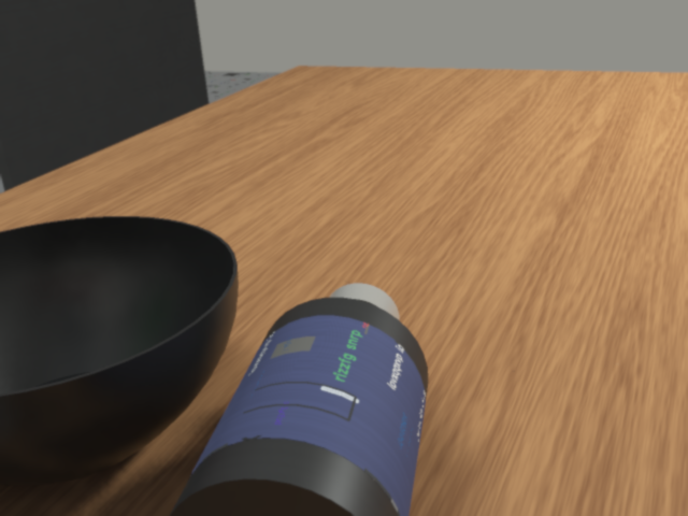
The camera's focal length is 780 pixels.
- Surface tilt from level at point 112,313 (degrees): 52°
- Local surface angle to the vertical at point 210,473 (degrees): 58°
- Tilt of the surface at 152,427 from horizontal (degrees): 55°
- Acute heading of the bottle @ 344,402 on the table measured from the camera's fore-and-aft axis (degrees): 12°
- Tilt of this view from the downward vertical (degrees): 66°
